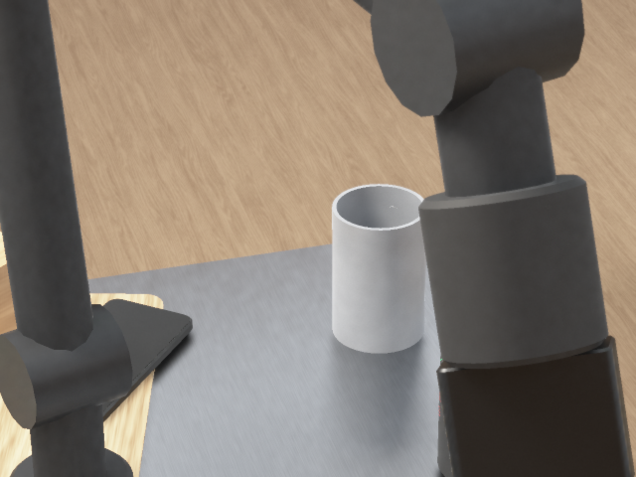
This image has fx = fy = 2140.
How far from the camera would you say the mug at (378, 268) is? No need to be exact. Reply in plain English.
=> Looks like 1.6 metres.
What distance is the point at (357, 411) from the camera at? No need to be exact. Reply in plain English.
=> Somewhere near 1.5 metres.
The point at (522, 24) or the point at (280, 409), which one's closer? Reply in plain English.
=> The closer one is the point at (522, 24).
